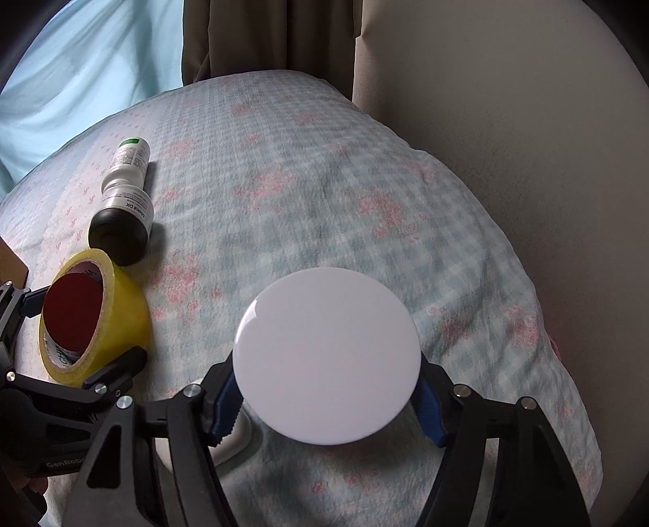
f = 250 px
Note to self: check how much farther the beige wall @ (506, 121) is from the camera than pixel (115, 290).
(a) 126 mm
(b) 62 mm
(c) 31 mm
a

what's the real distance the tape roll @ (129, 320) to the white lid @ (325, 357)
(a) 51 mm
(b) 182 mm
(c) 78 mm
(d) 119 mm
d

Can you tell if the tape roll @ (129, 320) is closer to the camera than pixel (503, 138)?
(a) No
(b) Yes
b

How much is the distance from pixel (503, 138) to the beige wall @ (506, 121)?
(a) 53 mm
(b) 16 mm
(c) 9 mm
(d) 29 mm
d

nearer the camera? pixel (299, 90) or the white lid @ (325, 357)
(a) pixel (299, 90)
(b) the white lid @ (325, 357)
b

What's the camera depth reading for pixel (164, 300)?
(a) 91 mm
(b) 58 mm
(c) 142 mm
c

How far into the scene is pixel (156, 182), counting from the camera?
(a) 202 mm
(b) 339 mm
a

Pixel (299, 90) is how far from pixel (156, 182)?
(a) 186 mm
(b) 114 mm
(c) 305 mm
c

